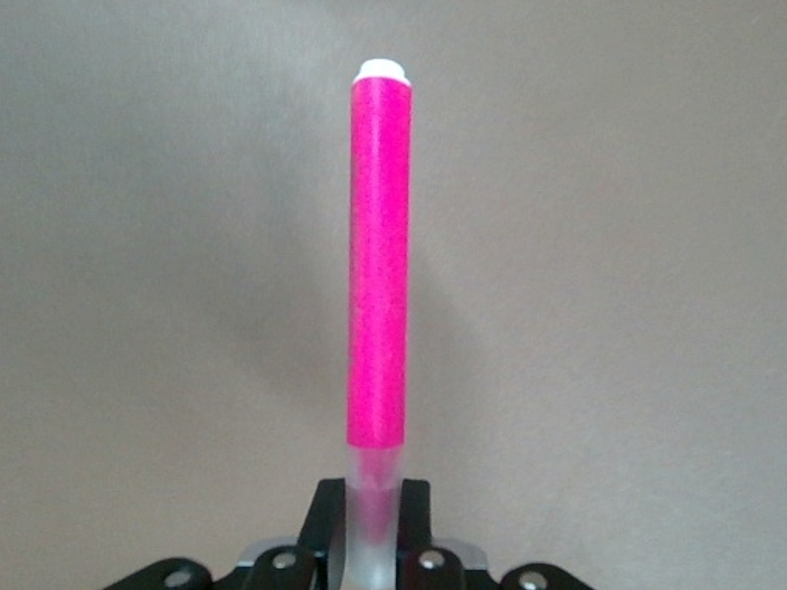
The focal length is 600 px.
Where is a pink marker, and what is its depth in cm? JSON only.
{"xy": [381, 87], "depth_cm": 12.8}
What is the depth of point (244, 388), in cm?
25.6
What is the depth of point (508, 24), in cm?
26.2
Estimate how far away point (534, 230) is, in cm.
25.8
